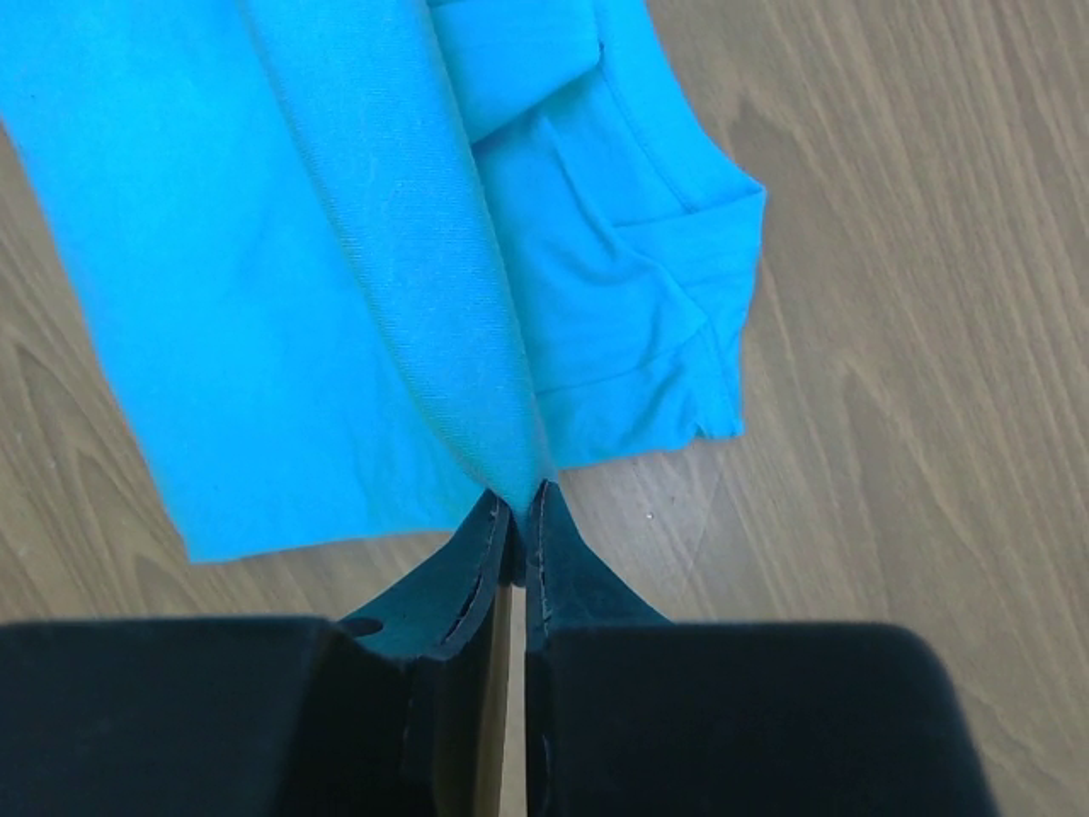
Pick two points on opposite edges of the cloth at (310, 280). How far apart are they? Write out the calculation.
Physical size ≈ 23.8 cm
Edges: (72, 280), (752, 280)
Apparent size = 752 - 72 = 680 px
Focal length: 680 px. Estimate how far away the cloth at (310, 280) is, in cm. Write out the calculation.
Distance = focal length * physical size / apparent size = 680 * 23.8 / 680 = 23.8 cm
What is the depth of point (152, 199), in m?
0.209
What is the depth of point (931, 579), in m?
0.269
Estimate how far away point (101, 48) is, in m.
0.200
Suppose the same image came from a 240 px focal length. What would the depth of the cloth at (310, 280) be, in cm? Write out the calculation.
Distance = focal length * physical size / apparent size = 240 * 23.8 / 680 = 8.4 cm
